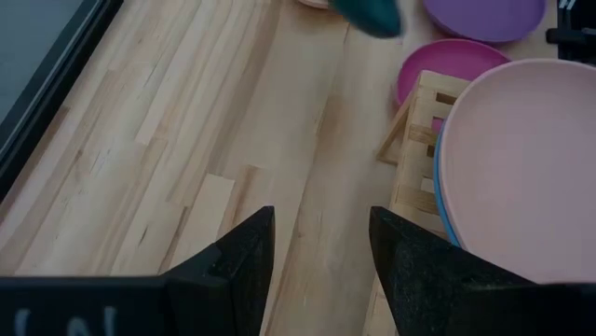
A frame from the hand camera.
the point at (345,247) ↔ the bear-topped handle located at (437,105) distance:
Not in view
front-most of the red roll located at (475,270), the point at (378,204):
Red roll not found
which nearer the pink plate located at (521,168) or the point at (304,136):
The pink plate located at (521,168)
